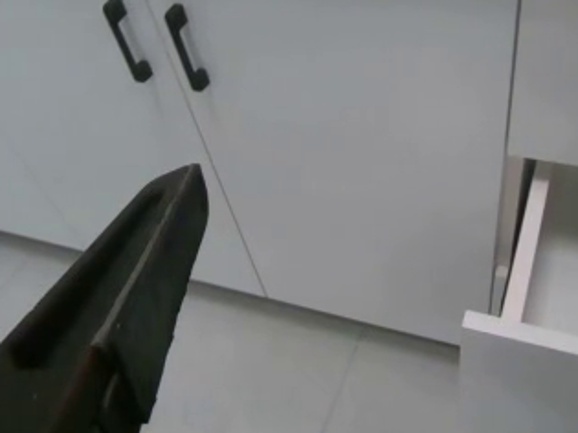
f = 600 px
Query: Estimate the distance from the camera to the spot at pixel (x=142, y=164). [centimeters]
Result: 88.5
Query: Range to the spot at pixel (x=483, y=41)? [centimeters]
Result: 51.8
Query: Work out how far the spot at pixel (x=188, y=327) is from the camera's viewpoint. [centimeters]
Result: 116.9
Query: Give the depth of the spot at pixel (x=373, y=46) relative to the camera. [centimeters]
Result: 57.3
Query: Is the spot at pixel (x=364, y=70) out past 140 cm from the camera? Answer yes or no.
Result: No
Query: Find the depth of the spot at pixel (x=371, y=101). [centimeters]
Result: 62.6
Query: What's the depth to the spot at pixel (x=485, y=77)? [centimeters]
Result: 54.5
